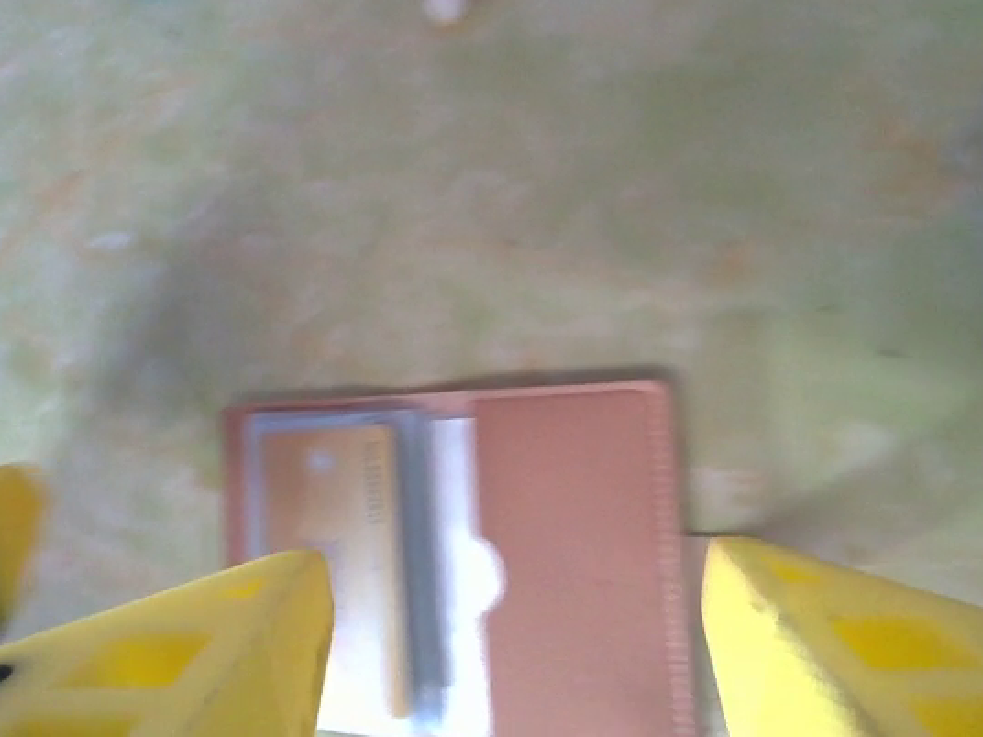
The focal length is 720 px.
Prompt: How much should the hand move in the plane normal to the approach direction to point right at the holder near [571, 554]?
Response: Move the gripper 18 millimetres right and 78 millimetres down.

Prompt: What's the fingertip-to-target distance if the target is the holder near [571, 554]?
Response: 116 millimetres from the fingertips.

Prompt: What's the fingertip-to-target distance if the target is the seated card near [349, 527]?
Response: 151 millimetres from the fingertips.

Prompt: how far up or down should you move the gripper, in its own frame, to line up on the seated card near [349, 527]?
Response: Move the gripper 91 millimetres down.

